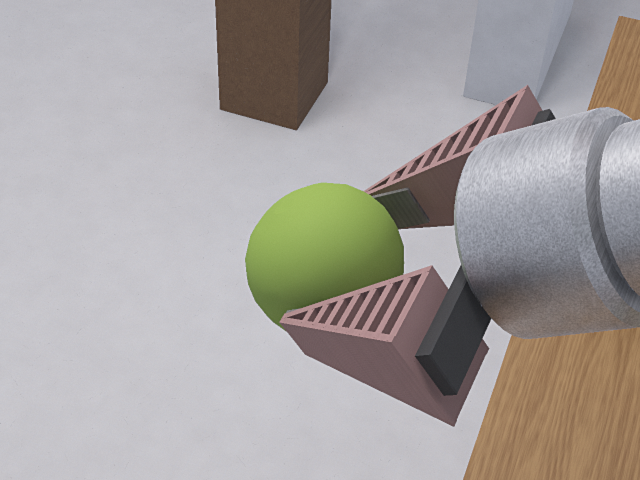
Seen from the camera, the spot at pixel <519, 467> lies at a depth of 653 mm.
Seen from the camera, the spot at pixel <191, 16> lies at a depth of 2386 mm.
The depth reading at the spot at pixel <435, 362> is 323 mm.
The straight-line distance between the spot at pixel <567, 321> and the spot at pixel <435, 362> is 44 mm.
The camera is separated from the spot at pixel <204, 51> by 2293 mm.
